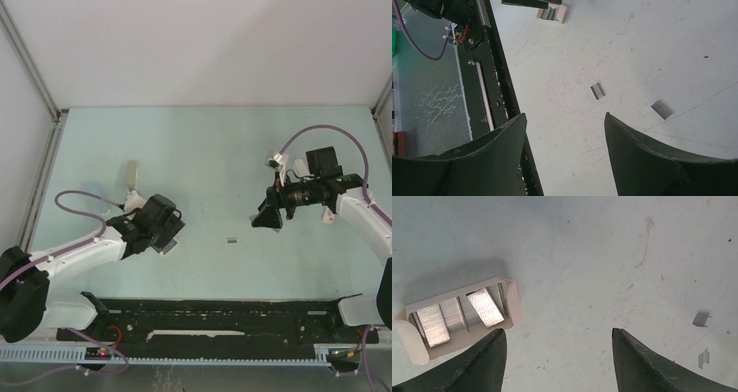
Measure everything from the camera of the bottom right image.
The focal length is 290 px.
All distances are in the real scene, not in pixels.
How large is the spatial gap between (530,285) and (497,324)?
34mm

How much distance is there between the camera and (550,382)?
23.7cm

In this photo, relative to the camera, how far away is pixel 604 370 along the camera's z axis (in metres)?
0.270

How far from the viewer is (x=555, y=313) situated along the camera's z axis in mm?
212

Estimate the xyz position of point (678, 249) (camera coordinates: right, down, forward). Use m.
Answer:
(0.101, -0.039, 0.260)

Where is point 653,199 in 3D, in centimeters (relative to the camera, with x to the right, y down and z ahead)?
(6.6, -7.1, 22.1)

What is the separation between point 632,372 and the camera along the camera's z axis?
4.18 inches

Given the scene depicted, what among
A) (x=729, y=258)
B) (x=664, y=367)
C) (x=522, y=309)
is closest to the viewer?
(x=664, y=367)

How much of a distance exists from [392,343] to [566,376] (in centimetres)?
13.7

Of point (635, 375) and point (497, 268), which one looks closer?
point (635, 375)

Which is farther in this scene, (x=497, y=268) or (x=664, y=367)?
(x=497, y=268)

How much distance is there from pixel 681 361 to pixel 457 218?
0.977ft

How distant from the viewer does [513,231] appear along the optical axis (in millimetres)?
171

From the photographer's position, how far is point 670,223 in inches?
9.49

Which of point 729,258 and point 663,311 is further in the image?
point 729,258

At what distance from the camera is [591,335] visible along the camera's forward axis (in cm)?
24.2

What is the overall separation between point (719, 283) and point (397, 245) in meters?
0.308

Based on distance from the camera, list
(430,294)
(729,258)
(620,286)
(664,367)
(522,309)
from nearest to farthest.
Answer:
(664,367)
(430,294)
(522,309)
(620,286)
(729,258)

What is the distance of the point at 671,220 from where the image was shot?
240mm

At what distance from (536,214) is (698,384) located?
13.2 cm

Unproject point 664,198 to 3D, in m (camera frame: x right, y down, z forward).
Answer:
(0.077, -0.073, 0.227)

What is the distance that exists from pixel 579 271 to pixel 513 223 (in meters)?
0.062

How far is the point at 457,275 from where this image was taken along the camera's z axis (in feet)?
0.535
